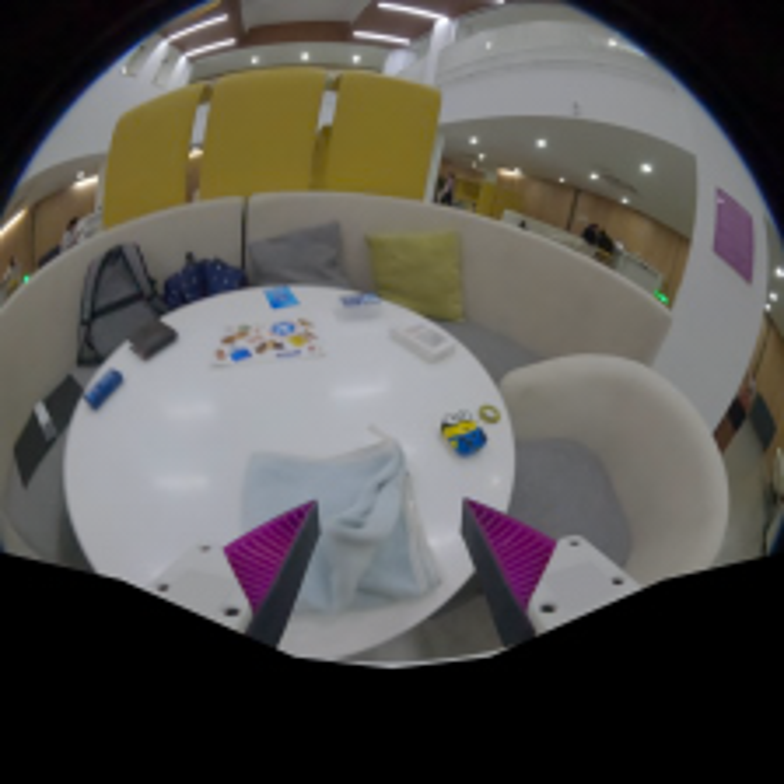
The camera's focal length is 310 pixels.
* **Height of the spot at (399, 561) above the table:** 17 millimetres.
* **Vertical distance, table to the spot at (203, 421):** 0 millimetres.
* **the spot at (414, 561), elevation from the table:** 17 millimetres.
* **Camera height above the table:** 318 millimetres.
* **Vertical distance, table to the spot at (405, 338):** 18 millimetres.
